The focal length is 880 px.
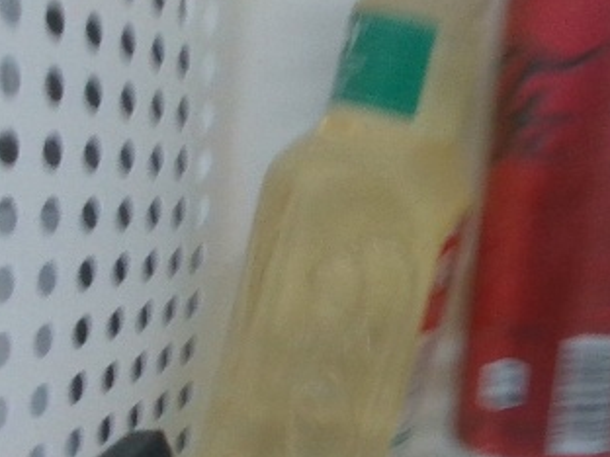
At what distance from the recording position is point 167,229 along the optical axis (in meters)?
0.285

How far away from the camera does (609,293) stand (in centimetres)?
23.8

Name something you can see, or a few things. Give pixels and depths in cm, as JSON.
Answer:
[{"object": "tea bottle", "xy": [321, 360], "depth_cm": 23.4}, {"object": "red can", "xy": [575, 225], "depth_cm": 23.7}]

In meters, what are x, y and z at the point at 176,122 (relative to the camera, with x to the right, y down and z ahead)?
(-0.039, -0.033, 0.286)

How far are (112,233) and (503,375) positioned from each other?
117mm

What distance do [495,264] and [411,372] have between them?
4.3 centimetres

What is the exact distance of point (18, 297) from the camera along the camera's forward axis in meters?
0.224

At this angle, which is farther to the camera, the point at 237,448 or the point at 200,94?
the point at 200,94

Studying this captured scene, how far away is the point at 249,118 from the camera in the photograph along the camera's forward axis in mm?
317

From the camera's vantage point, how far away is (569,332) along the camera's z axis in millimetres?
240

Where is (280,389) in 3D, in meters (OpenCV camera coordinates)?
(-0.006, 0.043, 0.238)

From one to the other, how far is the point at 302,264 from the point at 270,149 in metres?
0.085

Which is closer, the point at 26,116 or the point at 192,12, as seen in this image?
the point at 26,116

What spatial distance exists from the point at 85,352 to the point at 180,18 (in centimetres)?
10.7

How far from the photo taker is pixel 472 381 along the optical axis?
0.850ft

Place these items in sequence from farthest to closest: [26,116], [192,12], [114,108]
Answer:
[192,12] > [114,108] > [26,116]

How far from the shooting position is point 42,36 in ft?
0.731

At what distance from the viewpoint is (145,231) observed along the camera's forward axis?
27.2cm
